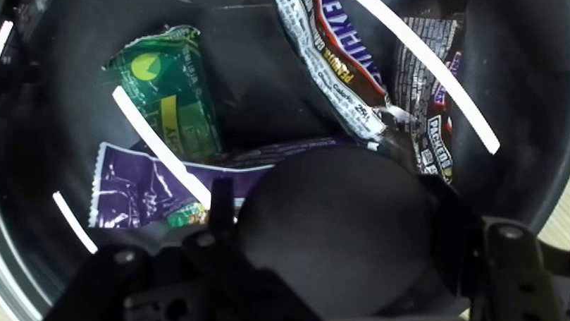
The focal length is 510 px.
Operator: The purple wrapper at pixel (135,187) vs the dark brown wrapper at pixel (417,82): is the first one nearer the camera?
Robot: Yes
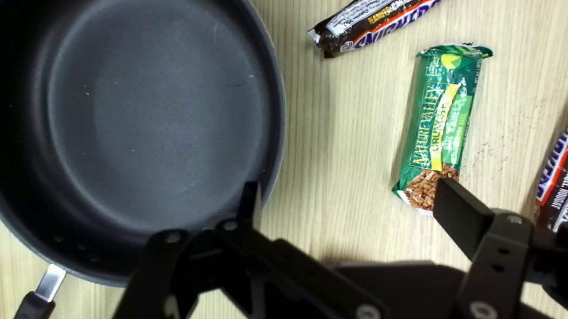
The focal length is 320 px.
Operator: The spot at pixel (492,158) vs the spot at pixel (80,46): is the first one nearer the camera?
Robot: Yes
